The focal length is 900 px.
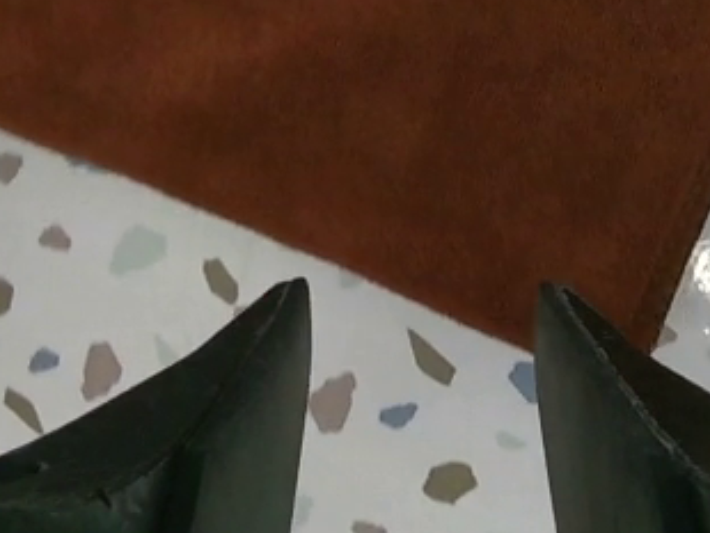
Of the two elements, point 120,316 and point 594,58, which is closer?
point 594,58

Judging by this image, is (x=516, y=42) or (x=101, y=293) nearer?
(x=516, y=42)

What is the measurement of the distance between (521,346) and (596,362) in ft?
0.414

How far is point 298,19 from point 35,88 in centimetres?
7.7

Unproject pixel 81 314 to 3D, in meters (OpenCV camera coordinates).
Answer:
(-0.079, 0.014, 0.271)

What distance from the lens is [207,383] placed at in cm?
10.1

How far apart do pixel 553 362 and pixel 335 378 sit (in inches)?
5.29

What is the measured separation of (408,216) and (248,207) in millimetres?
43

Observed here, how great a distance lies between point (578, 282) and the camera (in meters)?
0.217

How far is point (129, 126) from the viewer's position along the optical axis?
0.781 feet

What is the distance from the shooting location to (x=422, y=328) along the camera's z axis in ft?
0.793

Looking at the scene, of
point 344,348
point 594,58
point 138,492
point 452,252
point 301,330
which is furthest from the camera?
point 344,348

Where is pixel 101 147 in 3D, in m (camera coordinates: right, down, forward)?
(-0.067, -0.032, 0.243)

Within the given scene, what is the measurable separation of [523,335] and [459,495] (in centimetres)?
5.6

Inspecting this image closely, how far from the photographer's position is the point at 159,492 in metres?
0.071

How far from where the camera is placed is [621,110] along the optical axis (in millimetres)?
200

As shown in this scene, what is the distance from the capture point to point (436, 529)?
0.262 m

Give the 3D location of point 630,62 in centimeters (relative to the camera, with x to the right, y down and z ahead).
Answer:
(6.2, -4.5, 19.5)

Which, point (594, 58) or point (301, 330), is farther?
point (594, 58)

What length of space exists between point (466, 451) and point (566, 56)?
113 mm

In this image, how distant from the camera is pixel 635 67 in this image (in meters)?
0.195

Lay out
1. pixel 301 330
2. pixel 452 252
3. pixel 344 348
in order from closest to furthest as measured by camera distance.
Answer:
pixel 301 330, pixel 452 252, pixel 344 348

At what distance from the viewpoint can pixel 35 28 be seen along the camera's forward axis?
0.761 feet
